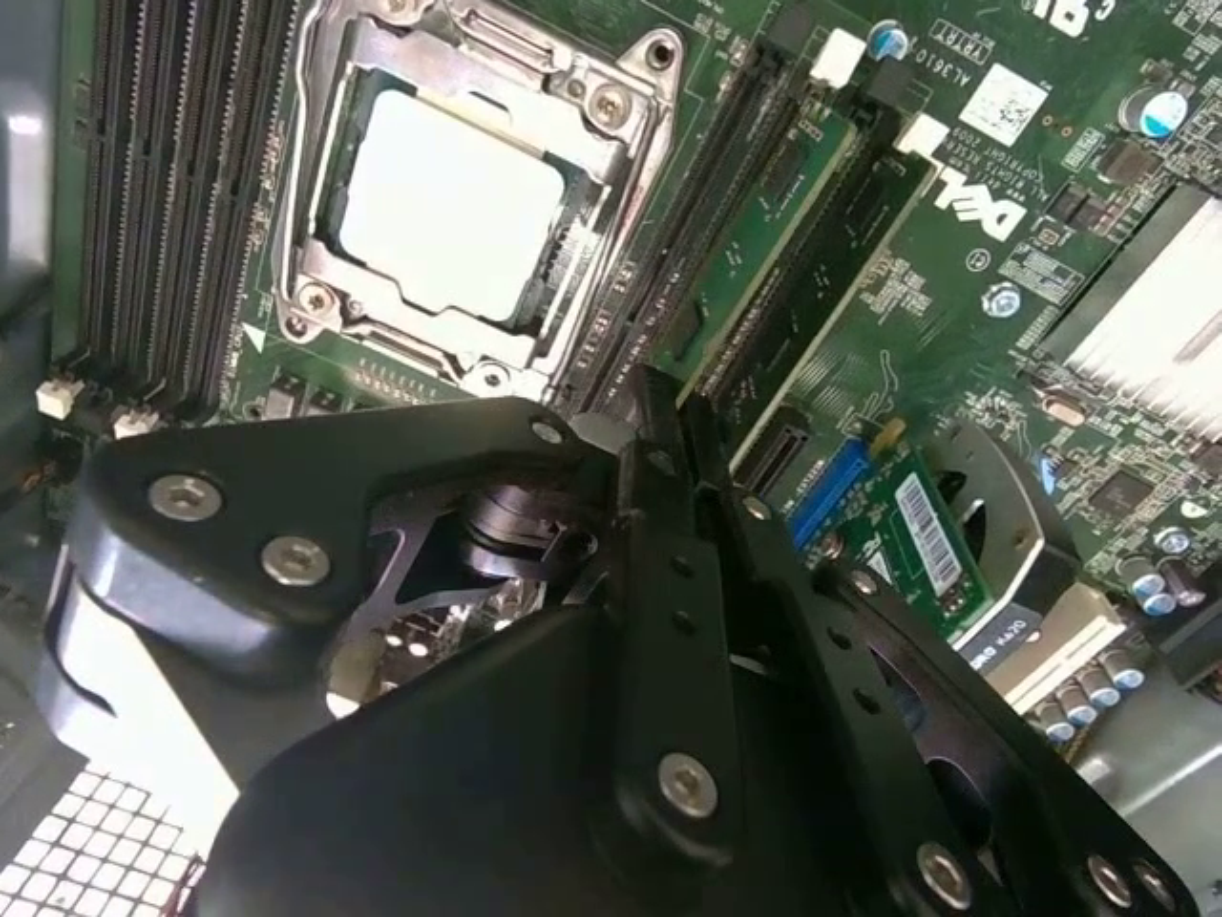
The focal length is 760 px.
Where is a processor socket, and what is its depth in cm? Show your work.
Location: (478, 157)
Edges: (292, 171), (636, 220)
Span in pixels = √((636 − 292)² + (220 − 171)²) = 347 px
Real span ≈ 7.8 cm
Distance = focal length × real span ÷ span in pixels = 760 × 7.8 ÷ 347 = 17.1 cm
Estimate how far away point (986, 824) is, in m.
0.093
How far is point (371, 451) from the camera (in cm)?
9.4
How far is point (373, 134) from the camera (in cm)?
15.9
